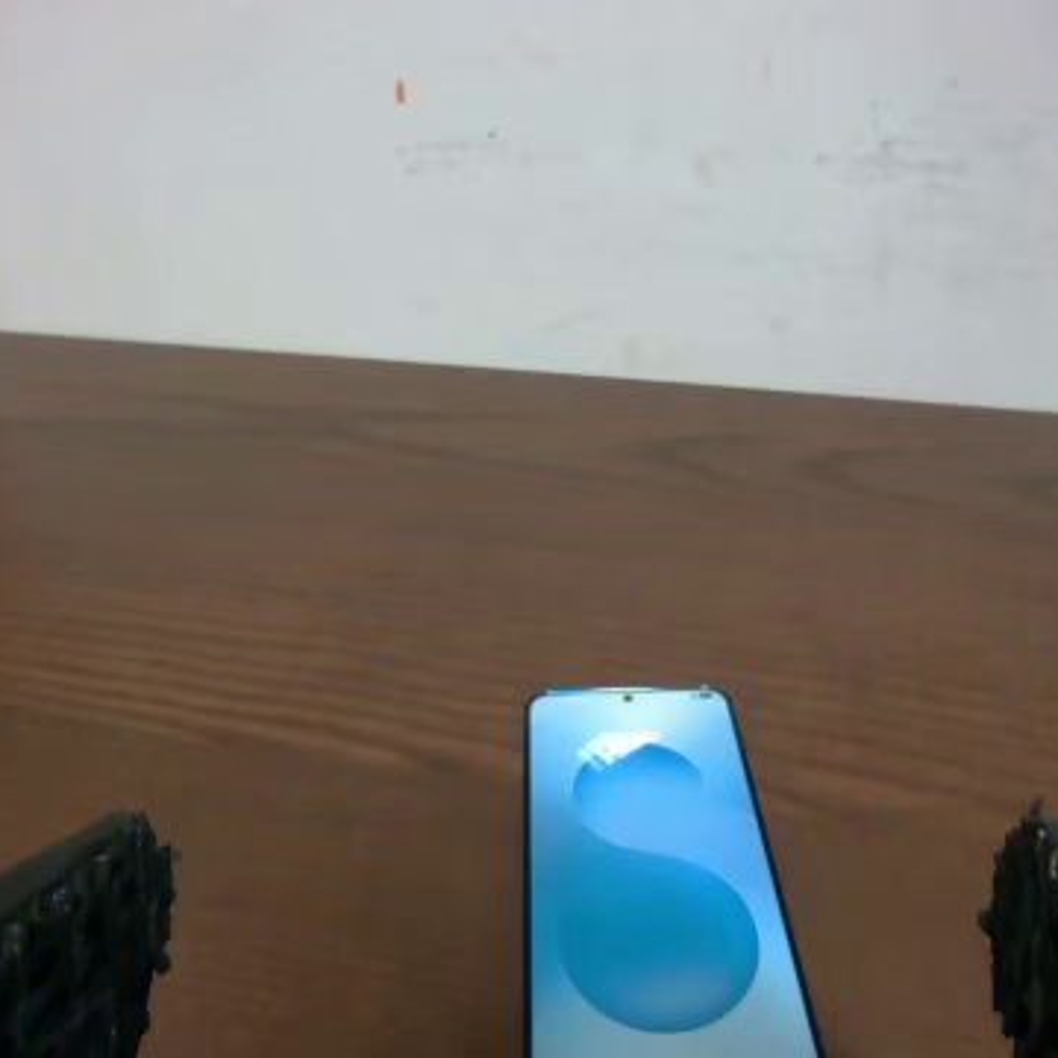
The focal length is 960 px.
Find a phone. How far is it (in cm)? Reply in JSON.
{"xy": [662, 980], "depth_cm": 25.3}
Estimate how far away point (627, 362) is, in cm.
61.3
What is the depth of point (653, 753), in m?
0.321
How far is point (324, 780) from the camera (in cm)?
32.0
